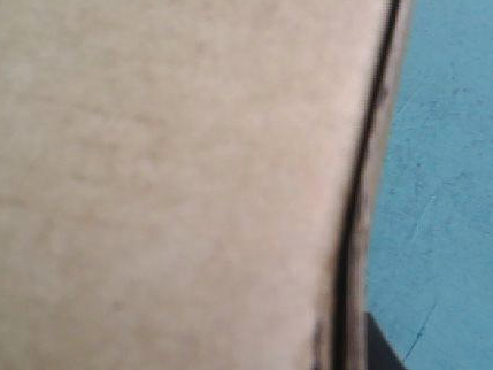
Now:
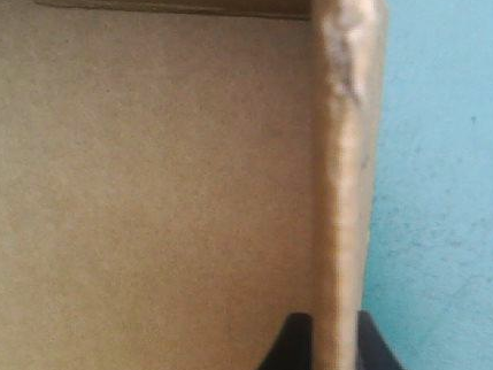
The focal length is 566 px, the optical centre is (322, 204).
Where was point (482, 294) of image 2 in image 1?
out of view
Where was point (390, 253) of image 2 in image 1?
[476, 142]
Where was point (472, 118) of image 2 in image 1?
out of view
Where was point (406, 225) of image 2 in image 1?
[492, 116]
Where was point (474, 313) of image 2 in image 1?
out of view
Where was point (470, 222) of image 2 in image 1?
out of view
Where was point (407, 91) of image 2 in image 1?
out of view
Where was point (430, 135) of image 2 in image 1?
out of view
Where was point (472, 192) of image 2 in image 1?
out of view
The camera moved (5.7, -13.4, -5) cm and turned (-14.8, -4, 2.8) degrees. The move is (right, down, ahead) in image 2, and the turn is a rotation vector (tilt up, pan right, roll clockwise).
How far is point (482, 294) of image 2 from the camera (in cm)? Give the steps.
Same point in image 1: out of view, so can't triangulate
Depth by eye ≈ 30.8 cm
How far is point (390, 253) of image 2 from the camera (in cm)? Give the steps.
Same point in image 1: (476, 142)
Lens distortion: small
With the camera's turn undone = (476, 142) rotated by (14.8, 4, -2.8) degrees = (524, -27)
Shift in y = -27 - 253 = -280 px
Pixels from centre = -27 - 204 = -231 px
Depth = (focal length × move down - pixels from centre × move ahead) / shift = (566 × (-13.4) - (-231) × (-5)) / (-280) = (-7584.4 - 1155) / (-280) = -8739.4 / (-280) = 31.2 cm
